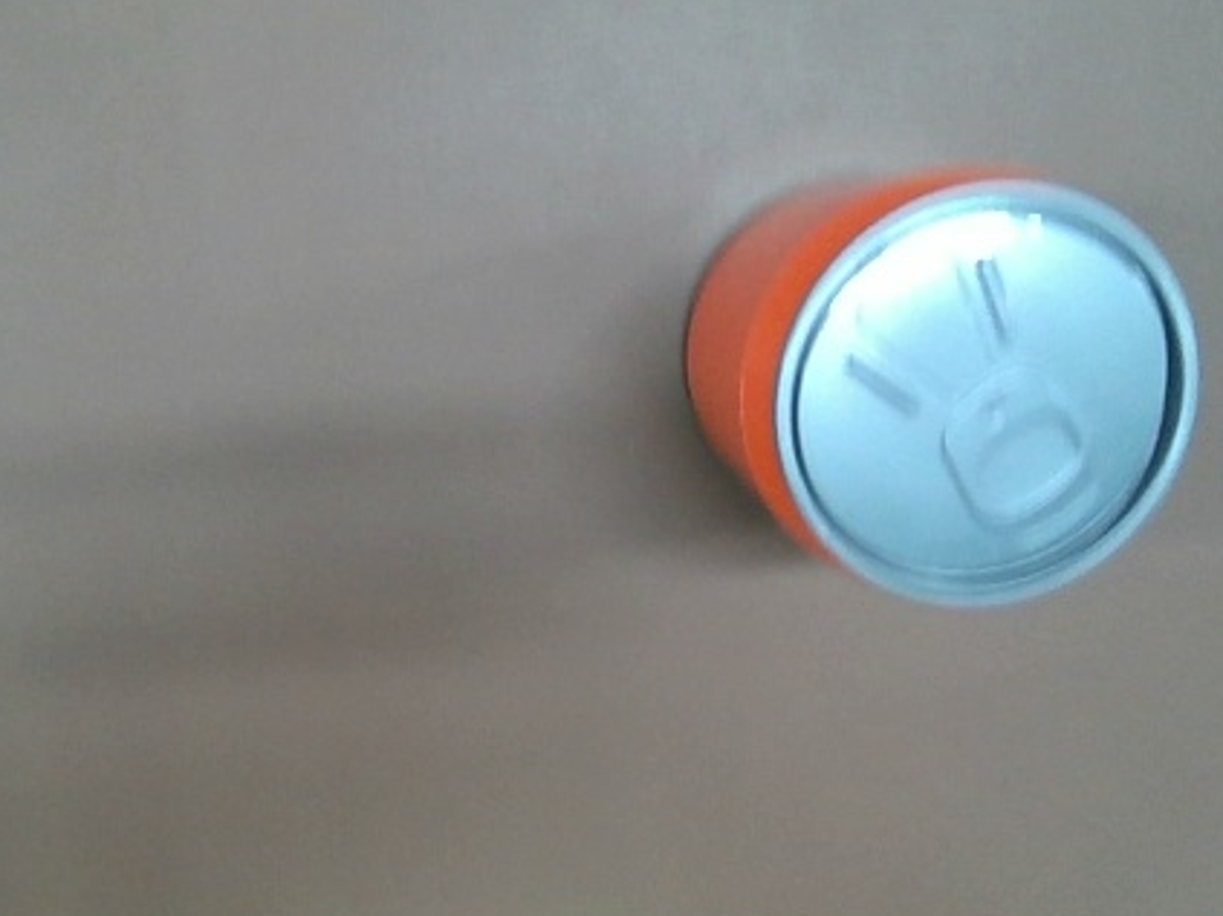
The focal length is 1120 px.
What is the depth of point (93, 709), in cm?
71.2
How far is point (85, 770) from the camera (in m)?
0.724
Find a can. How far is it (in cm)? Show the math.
Location: (946, 362)
Endpoints: (916, 176), (975, 606)
Span in the image = sqrt((975 - 916)**2 + (606 - 176)**2) = 434 px
Actual span ~ 17.5 cm
Depth = focal length * actual span / span in the image = 1120 * 17.5 / 434 = 45.2 cm
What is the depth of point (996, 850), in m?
0.719
